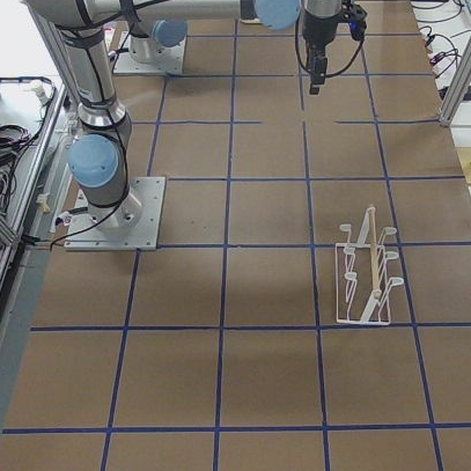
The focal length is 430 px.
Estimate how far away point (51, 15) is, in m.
0.718
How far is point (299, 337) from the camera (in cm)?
105.1
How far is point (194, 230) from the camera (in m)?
1.210
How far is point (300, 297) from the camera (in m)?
1.098
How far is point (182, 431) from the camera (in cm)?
94.3
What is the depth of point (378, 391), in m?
0.981
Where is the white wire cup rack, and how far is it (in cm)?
(363, 285), 110.9 cm
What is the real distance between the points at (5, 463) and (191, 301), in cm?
52.6
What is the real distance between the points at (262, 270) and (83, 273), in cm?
47.6
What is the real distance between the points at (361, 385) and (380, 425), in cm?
9.2
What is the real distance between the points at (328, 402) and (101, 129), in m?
0.863
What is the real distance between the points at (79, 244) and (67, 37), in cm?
51.7
